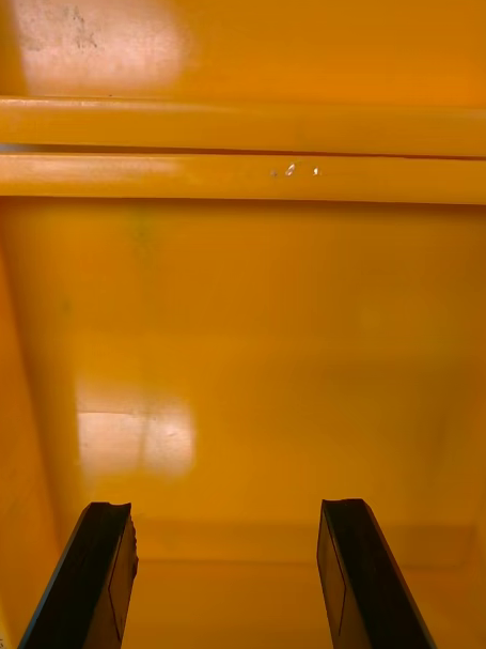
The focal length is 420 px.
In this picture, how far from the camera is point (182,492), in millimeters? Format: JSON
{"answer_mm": 286}

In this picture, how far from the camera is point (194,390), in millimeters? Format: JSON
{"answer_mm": 255}

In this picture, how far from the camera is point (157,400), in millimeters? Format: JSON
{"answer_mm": 257}

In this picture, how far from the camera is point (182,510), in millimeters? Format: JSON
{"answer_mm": 292}

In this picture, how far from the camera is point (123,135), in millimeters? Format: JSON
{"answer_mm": 143}

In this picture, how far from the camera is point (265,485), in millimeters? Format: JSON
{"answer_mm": 284}

